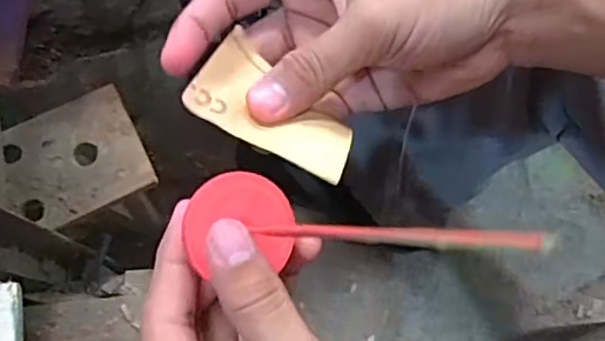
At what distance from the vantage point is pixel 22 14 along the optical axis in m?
0.436

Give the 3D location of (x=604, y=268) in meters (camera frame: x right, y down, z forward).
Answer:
(0.379, 0.123, 0.826)

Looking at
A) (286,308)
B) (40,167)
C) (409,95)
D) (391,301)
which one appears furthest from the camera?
(391,301)

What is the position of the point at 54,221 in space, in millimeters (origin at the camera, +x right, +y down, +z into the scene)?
(-188, 39, 497)

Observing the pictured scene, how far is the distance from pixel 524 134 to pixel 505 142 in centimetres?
1.5

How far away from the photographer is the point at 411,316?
778mm

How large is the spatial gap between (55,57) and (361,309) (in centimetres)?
52.2

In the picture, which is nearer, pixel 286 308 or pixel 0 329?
pixel 0 329

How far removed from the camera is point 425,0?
23.2 centimetres

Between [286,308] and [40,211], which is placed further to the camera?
[40,211]

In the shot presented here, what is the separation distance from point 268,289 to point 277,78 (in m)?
0.081

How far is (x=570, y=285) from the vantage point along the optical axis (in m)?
0.818

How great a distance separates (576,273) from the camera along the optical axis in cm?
82.1

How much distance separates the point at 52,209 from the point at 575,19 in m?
0.392

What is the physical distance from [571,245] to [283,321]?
0.711 meters

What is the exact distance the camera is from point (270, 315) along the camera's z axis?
0.660 ft

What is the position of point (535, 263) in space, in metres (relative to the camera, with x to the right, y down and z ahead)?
(0.287, 0.115, 0.812)

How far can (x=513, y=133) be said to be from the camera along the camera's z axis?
48.4 cm

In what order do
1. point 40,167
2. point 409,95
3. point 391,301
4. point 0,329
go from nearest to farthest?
point 0,329, point 409,95, point 40,167, point 391,301

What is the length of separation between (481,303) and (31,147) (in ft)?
1.779

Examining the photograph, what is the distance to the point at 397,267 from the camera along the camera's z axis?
0.792 meters

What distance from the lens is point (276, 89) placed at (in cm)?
24.0

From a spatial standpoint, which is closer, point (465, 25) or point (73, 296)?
point (465, 25)
